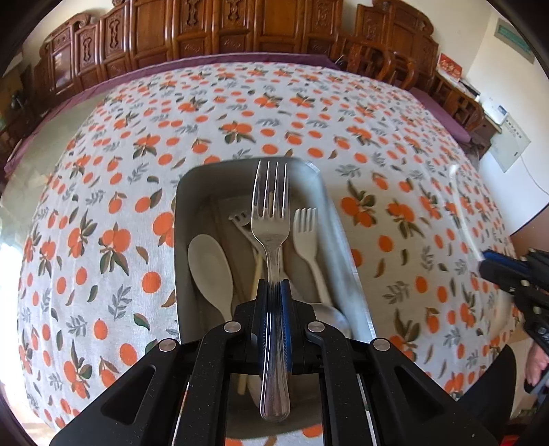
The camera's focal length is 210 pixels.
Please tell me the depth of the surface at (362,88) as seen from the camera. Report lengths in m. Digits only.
0.440

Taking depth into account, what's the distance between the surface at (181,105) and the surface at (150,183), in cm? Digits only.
19.5

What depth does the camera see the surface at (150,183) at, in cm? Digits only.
22.2

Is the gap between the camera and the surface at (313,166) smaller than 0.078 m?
no

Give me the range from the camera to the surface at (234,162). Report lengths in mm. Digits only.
177

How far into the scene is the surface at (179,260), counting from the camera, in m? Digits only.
0.137

